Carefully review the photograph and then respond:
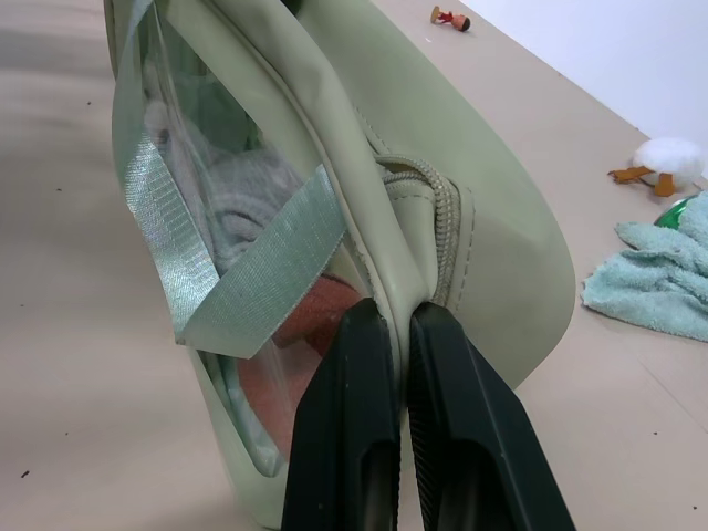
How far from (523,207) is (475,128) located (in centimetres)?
2.7

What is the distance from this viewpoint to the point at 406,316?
0.08 metres

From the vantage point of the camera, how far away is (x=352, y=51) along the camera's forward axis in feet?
0.42

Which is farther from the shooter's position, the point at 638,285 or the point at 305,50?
the point at 638,285

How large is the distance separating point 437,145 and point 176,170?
0.393ft

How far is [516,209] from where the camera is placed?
11.3 cm

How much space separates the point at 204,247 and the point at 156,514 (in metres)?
0.11

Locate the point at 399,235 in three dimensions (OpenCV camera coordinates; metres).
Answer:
(0.011, -0.006, 0.092)

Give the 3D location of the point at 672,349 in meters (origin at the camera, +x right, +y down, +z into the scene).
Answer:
(0.231, 0.060, 0.310)

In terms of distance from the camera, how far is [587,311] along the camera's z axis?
1.031 ft

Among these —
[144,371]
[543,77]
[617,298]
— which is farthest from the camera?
[543,77]

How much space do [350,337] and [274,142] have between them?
0.06m

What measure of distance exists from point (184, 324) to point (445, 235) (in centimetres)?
9.3

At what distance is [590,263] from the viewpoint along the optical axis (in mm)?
350

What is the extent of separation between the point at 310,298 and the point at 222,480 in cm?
10.6

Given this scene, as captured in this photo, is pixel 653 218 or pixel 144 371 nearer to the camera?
pixel 144 371

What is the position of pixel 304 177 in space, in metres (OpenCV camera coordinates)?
(-0.011, -0.022, 0.108)

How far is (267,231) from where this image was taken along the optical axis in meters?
0.11

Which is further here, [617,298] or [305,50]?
[617,298]

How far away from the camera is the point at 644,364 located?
0.29 meters

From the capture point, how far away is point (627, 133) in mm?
598

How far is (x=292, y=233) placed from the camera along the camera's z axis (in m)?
0.11

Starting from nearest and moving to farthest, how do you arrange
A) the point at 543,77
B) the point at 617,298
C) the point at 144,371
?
the point at 144,371, the point at 617,298, the point at 543,77
